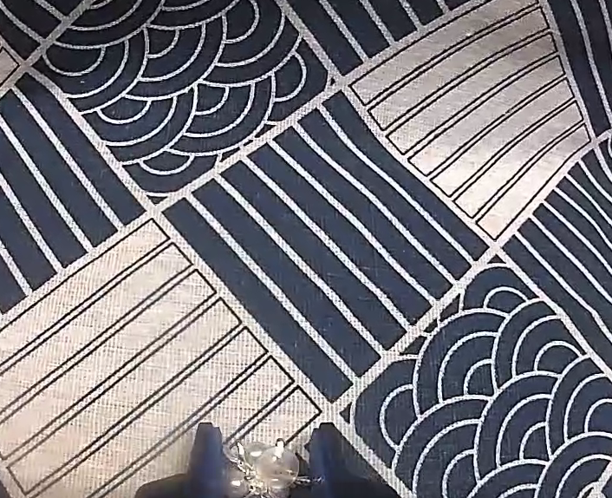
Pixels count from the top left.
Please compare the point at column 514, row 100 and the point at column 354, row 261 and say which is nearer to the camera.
the point at column 354, row 261
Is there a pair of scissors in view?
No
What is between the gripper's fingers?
A small shiny, pearly beaded ornament
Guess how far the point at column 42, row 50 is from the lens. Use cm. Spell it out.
fifteen centimetres
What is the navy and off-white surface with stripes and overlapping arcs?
It is a patterned woven cloth.
